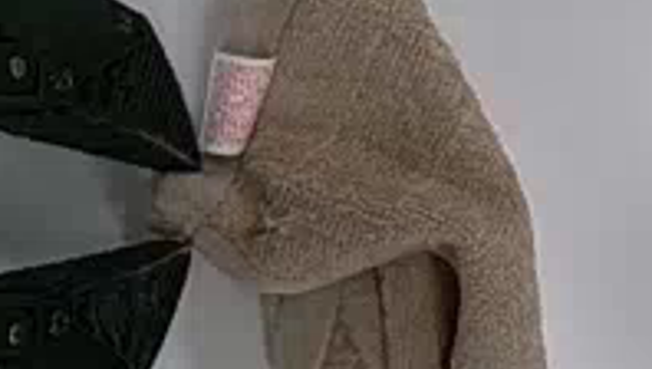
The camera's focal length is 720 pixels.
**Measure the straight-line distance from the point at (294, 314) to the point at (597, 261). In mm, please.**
approximately 173 millimetres

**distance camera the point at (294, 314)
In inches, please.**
approximately 9 inches

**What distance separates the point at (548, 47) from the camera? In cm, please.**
approximately 30 centimetres

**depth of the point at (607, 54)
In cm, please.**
approximately 32 centimetres

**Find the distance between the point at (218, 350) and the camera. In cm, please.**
approximately 22 centimetres

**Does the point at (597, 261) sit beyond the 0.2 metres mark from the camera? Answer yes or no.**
yes

